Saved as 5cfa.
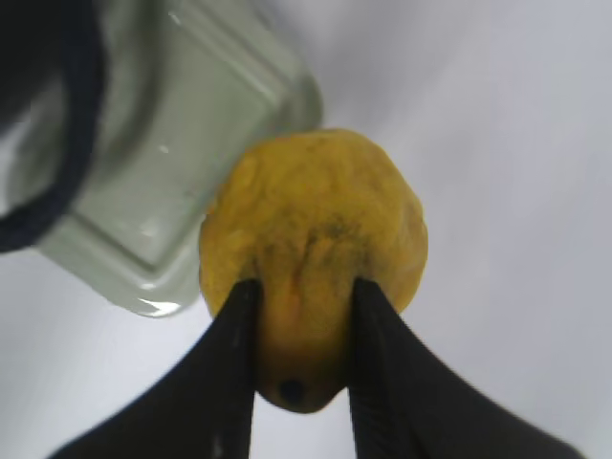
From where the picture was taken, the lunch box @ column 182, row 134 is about 0.206 meters away.
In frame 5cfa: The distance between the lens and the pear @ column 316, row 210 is 0.115 meters.
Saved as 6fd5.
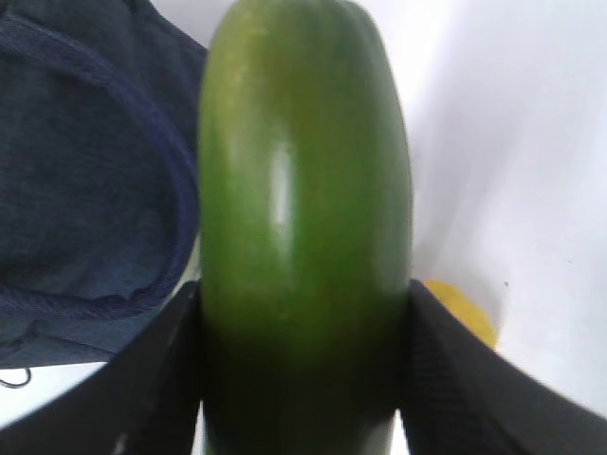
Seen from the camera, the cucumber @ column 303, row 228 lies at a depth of 0.081 meters.
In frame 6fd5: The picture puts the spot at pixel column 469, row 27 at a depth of 0.334 meters.
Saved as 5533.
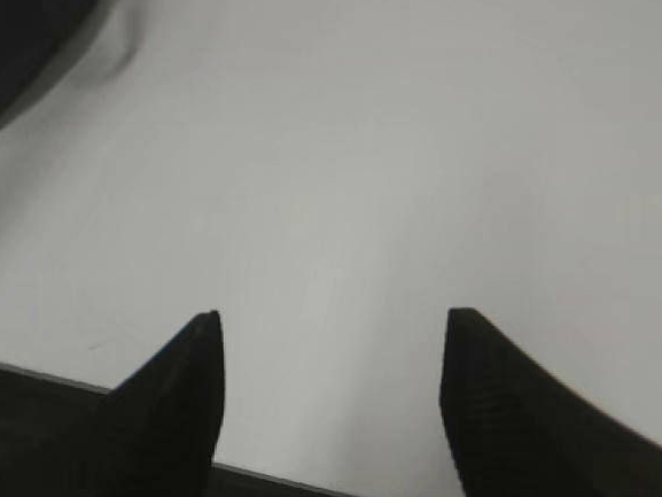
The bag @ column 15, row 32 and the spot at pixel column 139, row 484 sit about 0.517 meters from each other.
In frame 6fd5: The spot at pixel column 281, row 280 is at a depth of 0.083 meters.
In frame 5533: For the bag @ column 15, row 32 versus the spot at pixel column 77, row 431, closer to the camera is the spot at pixel column 77, row 431.
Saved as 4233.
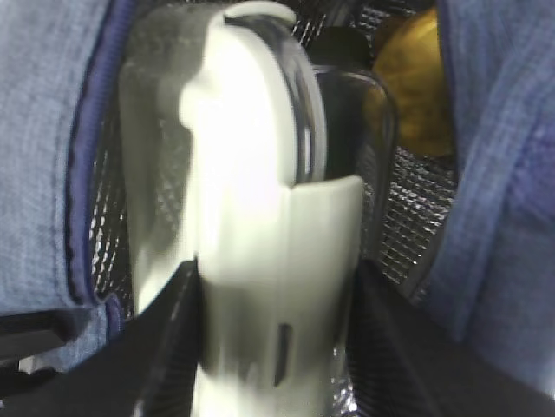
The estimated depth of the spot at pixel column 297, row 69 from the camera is 0.090 meters.
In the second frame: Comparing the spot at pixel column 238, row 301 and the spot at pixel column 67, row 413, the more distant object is the spot at pixel column 238, row 301.
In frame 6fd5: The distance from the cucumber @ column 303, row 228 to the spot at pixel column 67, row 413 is 0.044 meters.
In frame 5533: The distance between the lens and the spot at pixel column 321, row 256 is 0.393 meters.
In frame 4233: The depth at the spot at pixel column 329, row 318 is 0.101 meters.
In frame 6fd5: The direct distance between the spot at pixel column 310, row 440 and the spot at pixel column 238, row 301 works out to 0.031 meters.
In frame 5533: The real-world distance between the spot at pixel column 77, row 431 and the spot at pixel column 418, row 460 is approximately 0.270 meters.
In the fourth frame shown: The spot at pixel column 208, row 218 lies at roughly 0.097 meters from the camera.
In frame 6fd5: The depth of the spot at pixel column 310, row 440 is 0.092 meters.
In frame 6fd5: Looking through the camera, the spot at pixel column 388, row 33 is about 0.352 meters away.
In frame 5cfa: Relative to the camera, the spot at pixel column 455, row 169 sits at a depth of 0.281 meters.
